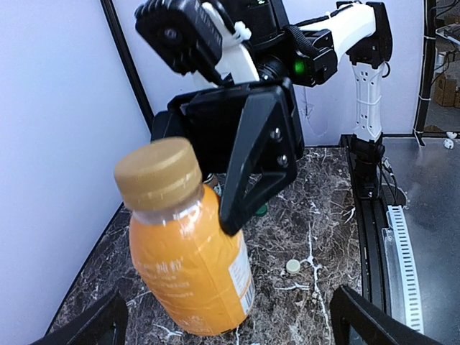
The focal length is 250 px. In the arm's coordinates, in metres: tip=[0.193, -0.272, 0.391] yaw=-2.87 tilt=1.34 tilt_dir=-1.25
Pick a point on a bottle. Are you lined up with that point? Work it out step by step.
Bottle: at (194, 267)
Where the gripper would land if lowered straight down: below the image
Gap right in the image ≈ -0.014 m
Gap up in the image ≈ 0.016 m
Image right, in the arm's axes = (cos(yaw), sin(yaw)) = (cos(-2.87), sin(-2.87)) = (-0.963, -0.268)
Image up, in the arm's axes = (-sin(yaw), cos(yaw)) = (0.268, -0.963)
Move = gap right × image right + gap up × image up = -0.014 × (-0.963, -0.268) + 0.016 × (0.268, -0.963) = (0.018, -0.012) m
Goal = tip + move = (0.193, -0.272) + (0.018, -0.012) = (0.211, -0.284) m
Distance to move = √(0.018² + (-0.012)²) = 0.022 m
Lined up (within 0.02 m)? 0.022 ≥ 0.02, so no
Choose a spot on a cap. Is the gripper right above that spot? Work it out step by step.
Cap: at (157, 176)
Where the gripper would land if lowered straight down: below the image
Gap right in the image ≈ -0.018 m
Gap up in the image ≈ 0.033 m
Image right, in the arm's axes = (cos(yaw), sin(yaw)) = (cos(-2.87), sin(-2.87)) = (-0.963, -0.268)
Image up, in the arm's axes = (-sin(yaw), cos(yaw)) = (0.268, -0.963)
Move = gap right × image right + gap up × image up = -0.018 × (-0.963, -0.268) + 0.033 × (0.268, -0.963) = (0.026, -0.027) m
Goal = tip + move = (0.193, -0.272) + (0.026, -0.027) = (0.219, -0.299) m
Distance to move = √(0.026² + (-0.027)²) = 0.037 m
Lined up (within 0.02 m)? 0.037 ≥ 0.02, so no
